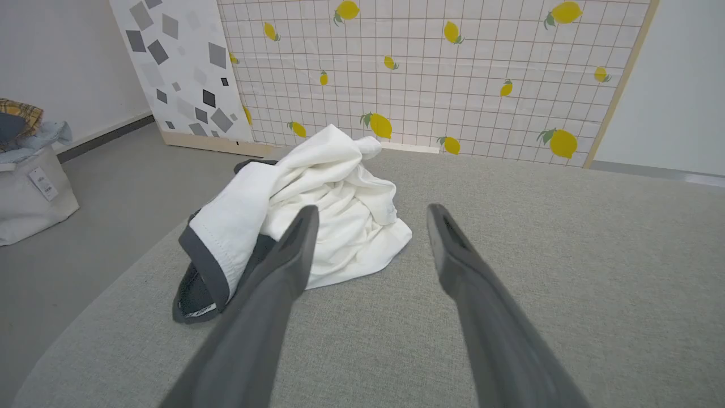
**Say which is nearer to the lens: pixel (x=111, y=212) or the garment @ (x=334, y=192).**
The garment @ (x=334, y=192)

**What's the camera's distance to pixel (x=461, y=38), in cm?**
About 79.6 cm

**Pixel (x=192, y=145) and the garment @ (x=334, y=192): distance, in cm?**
About 137.6 cm

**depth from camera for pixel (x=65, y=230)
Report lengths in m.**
About 0.942 m

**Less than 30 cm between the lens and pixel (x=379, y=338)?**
Yes

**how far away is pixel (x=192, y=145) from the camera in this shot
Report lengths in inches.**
About 53.7 in

